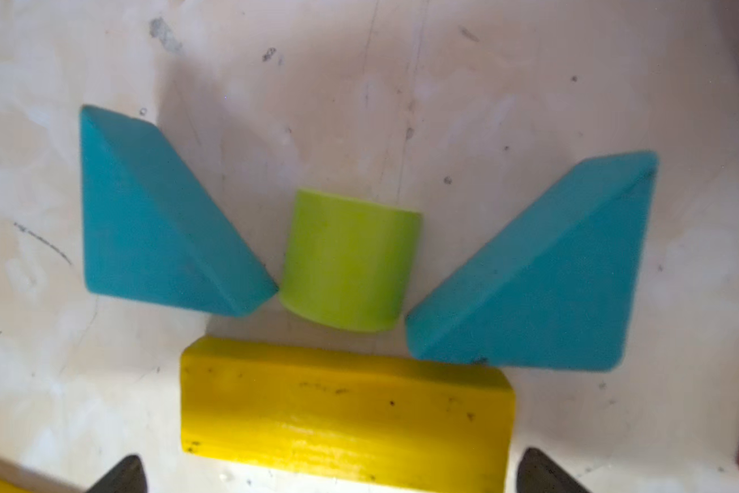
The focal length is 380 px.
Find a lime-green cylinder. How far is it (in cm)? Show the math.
Pixel: (349, 254)
Edge pixels: (286, 251), (409, 276)
Span in pixels = √((409 − 286)² + (276 − 251)²) = 126 px
Actual span ≈ 3.3 cm
Depth = focal length × actual span ÷ span in pixels = 380 × 3.3 ÷ 126 = 10.0 cm
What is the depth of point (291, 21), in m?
0.103
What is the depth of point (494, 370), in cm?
10.2
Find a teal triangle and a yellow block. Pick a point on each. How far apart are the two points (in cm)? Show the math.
Teal triangle: pixel (165, 249), depth ≈ 8.7 cm
Yellow block: pixel (395, 421), depth ≈ 10.0 cm
Offset across the image ≈ 6.9 cm
Depth offset = 10.0 − 8.7 = 1.3 cm
Total distance = √(offset across the image² + depth offset²) = √(6.9² + 1.3²) = 7.0 cm
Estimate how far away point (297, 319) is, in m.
0.115
